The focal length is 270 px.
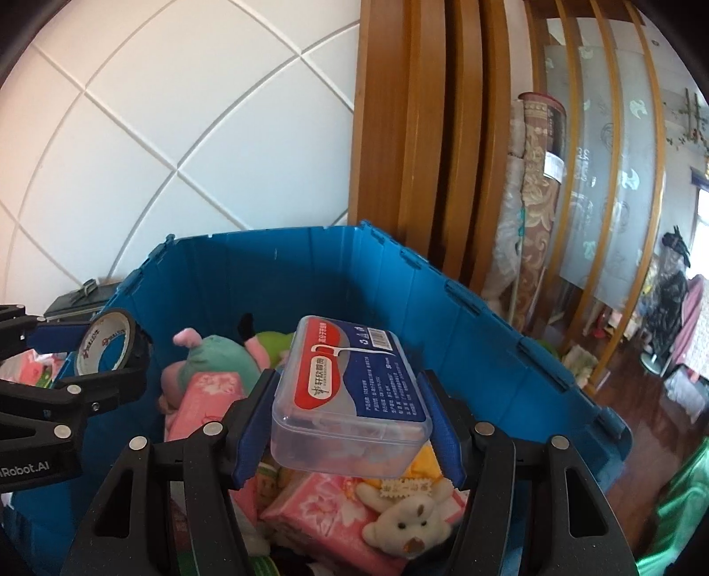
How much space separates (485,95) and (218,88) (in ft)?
2.336

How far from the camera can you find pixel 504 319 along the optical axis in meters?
0.945

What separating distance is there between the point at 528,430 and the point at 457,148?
65.9cm

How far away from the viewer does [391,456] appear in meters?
0.089

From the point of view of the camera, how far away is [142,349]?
0.110 m

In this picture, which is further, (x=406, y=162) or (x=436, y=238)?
(x=436, y=238)

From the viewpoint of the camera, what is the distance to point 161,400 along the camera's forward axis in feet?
0.874

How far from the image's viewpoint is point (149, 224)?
0.512 meters

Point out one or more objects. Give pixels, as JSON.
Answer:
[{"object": "clear plastic floss-pick box", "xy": [350, 376]}, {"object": "tape roll", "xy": [107, 339]}]

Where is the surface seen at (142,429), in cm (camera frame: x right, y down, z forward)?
(-22.2, 13.7, 20.6)

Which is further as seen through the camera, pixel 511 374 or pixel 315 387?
pixel 511 374

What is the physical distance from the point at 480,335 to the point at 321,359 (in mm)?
189

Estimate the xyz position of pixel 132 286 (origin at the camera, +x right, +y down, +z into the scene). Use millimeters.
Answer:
(-260, -17, 251)

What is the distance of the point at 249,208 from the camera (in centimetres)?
60.4

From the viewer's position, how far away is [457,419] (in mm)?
79

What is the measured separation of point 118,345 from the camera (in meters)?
0.202

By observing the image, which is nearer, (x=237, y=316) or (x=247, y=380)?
(x=247, y=380)

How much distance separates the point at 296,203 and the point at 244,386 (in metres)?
0.531
